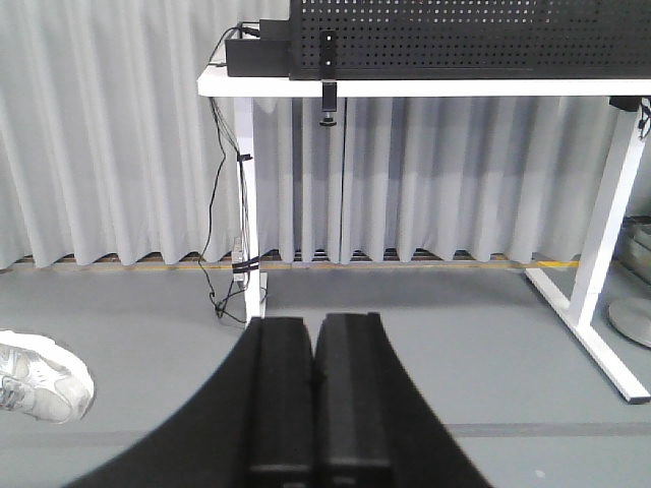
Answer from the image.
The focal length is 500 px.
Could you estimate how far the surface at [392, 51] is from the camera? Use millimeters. Along the camera's viewing axis, the surface at [392, 51] is 989 mm out.
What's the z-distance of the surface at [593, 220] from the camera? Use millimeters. The surface at [593, 220] appears at a camera distance of 1521 mm.
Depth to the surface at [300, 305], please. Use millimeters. From the viewpoint of this photo, the surface at [300, 305] is 1766 mm away.
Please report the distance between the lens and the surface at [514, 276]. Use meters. Relative to the camera, the surface at [514, 276] sits at a depth of 1.957 m.
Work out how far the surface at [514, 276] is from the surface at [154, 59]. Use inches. The estimated distance from the surface at [154, 59] to the surface at [514, 276] is 60.0 in.
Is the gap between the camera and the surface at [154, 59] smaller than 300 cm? Yes.
